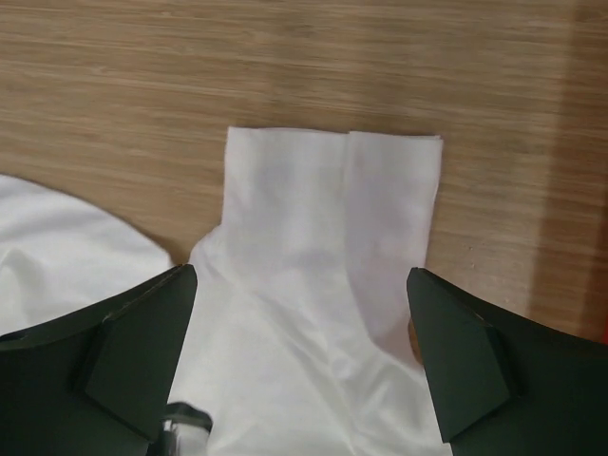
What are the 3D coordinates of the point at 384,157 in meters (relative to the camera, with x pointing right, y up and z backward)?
(0.047, 0.042, -0.220)

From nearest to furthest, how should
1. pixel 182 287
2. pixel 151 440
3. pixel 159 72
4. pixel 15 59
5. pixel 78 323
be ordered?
pixel 78 323
pixel 151 440
pixel 182 287
pixel 159 72
pixel 15 59

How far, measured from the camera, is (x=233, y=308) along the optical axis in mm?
256

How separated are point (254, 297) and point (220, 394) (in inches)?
3.18

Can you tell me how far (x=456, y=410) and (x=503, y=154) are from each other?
0.157 metres

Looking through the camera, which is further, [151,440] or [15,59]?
[15,59]

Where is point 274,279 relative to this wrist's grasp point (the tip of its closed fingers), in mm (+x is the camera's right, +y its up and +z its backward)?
(-18, -16, -97)

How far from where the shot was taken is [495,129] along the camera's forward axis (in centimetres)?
20.5

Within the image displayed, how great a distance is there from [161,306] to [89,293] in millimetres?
205

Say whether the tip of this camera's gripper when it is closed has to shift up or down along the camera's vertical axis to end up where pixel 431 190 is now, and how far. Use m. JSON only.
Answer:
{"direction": "up", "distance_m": 0.040}

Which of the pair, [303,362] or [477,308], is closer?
[477,308]

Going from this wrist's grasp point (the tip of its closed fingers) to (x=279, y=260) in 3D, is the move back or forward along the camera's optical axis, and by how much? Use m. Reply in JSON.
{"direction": "forward", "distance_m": 0.094}

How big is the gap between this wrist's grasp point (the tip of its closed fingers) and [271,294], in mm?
104

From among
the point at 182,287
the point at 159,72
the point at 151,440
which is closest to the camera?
the point at 151,440

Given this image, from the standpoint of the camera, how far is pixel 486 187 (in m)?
0.211

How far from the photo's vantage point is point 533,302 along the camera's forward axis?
0.705 ft

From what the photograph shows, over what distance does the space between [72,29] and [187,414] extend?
0.935 ft

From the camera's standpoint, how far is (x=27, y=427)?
6.4 centimetres

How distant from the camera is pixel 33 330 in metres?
0.079

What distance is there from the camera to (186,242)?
0.839 ft

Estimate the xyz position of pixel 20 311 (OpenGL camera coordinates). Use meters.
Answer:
(-0.229, -0.067, -0.296)

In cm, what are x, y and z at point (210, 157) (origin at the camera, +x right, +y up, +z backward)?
(-6.2, 4.6, -24.3)

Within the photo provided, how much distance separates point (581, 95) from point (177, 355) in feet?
0.761

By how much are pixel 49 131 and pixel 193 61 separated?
122mm

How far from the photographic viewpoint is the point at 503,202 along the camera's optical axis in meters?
0.210

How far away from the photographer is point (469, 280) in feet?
0.723
